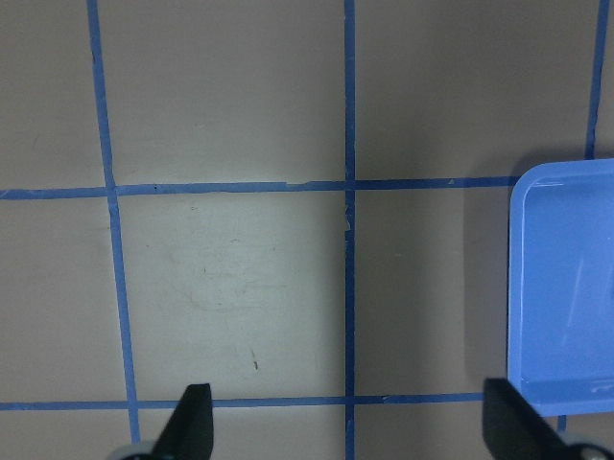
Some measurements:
please estimate depth for pixel 455,50
In mm, please. No need to be exact. Answer in a sentence. The depth of pixel 455,50 is 426 millimetres.
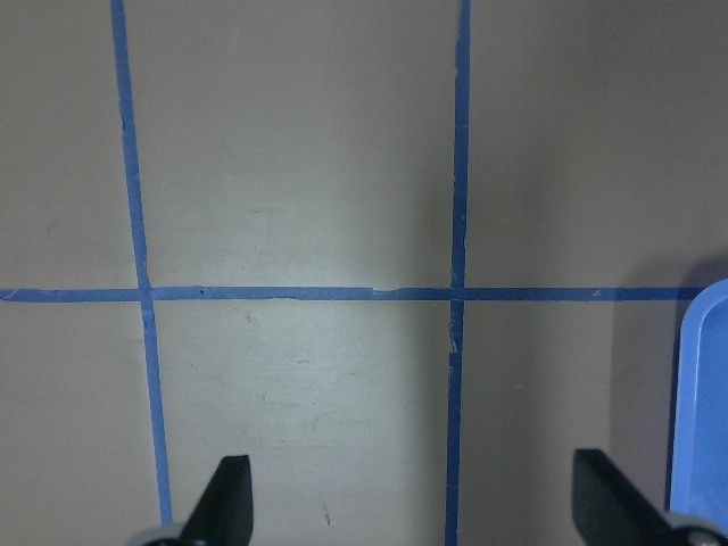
please estimate depth for pixel 615,349
In mm, please. No need to be exact. Answer in a sentence. The depth of pixel 615,349 is 398 millimetres.
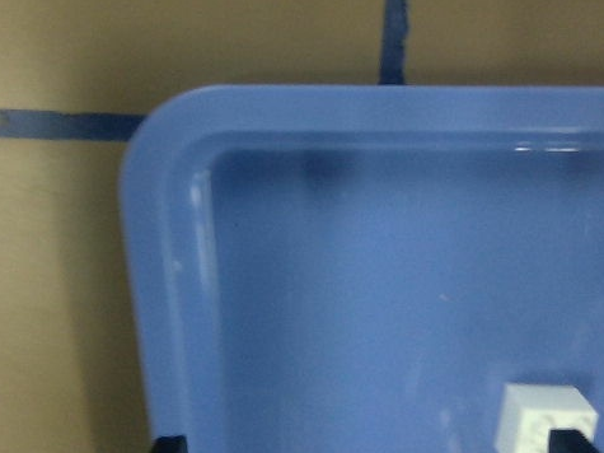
please estimate depth for pixel 68,386
In mm, please. No need to be exact. Answer in a sentence. The depth of pixel 68,386 is 265 millimetres.
